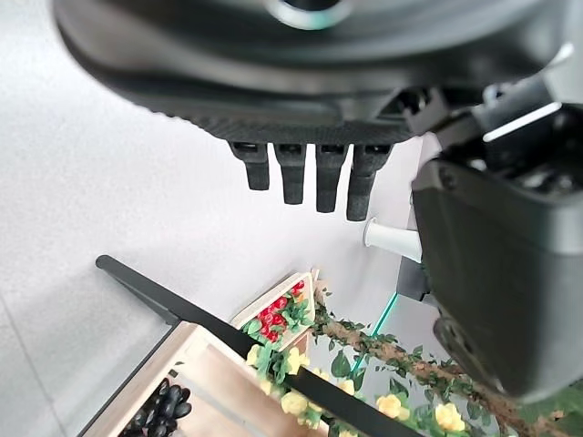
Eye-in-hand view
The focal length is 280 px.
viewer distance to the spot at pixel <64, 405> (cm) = 59
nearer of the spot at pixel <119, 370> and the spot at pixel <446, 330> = spot at pixel <446, 330>
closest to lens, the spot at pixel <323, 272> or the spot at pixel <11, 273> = spot at pixel <11, 273>
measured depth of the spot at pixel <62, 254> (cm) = 53
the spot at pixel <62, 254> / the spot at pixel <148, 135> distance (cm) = 30
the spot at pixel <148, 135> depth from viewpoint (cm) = 61
